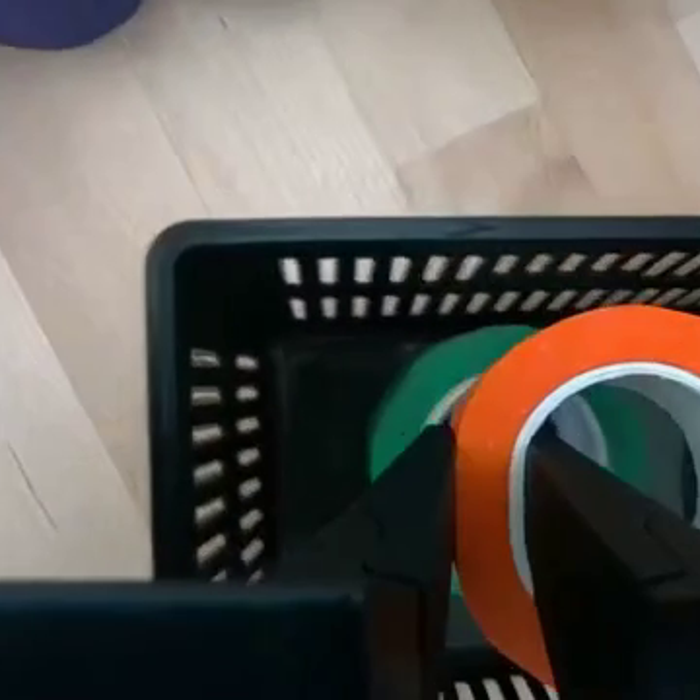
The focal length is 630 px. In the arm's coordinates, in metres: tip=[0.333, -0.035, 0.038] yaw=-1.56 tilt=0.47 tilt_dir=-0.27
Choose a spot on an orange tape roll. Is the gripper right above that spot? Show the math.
Orange tape roll: at (665, 352)
Spot straight below the gripper: (494, 457)
Error right in the picture ≈ 0.027 m
Error up in the picture ≈ 0.018 m
Picture right, in the arm's axes = (cos(yaw), sin(yaw)) = (cos(-1.56), sin(-1.56)) = (0.011, -1.000)
Picture up, in the arm's axes = (-sin(yaw), cos(yaw)) = (1.000, 0.011)
Move = error right × picture right + error up × picture up = 0.027 × (0.011, -1.000) + 0.018 × (1.000, 0.011) = (0.018, -0.027) m
New position = tip + move = (0.333, -0.035) + (0.018, -0.027) = (0.351, -0.062) m
Length of the move = √(0.018² + (-0.027)²) = 0.032 m
Lined up (within 0.02 m)? 0.032 ≥ 0.02, so no
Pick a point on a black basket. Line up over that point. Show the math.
Black basket: at (294, 304)
Spot straight below the gripper: (494, 457)
Error right in the picture ≈ -0.037 m
Error up in the picture ≈ 0.030 m
Picture right, in the arm's axes = (cos(yaw), sin(yaw)) = (cos(-1.56), sin(-1.56)) = (0.011, -1.000)
Picture up, in the arm's axes = (-sin(yaw), cos(yaw)) = (1.000, 0.011)
Move = error right × picture right + error up × picture up = -0.037 × (0.011, -1.000) + 0.030 × (1.000, 0.011) = (0.030, 0.037) m
New position = tip + move = (0.333, -0.035) + (0.030, 0.037) = (0.363, 0.002) m
Length of the move = √(0.030² + 0.037²) = 0.048 m
Already lined up (within 0.02 m)? 0.048 ≥ 0.02, so no
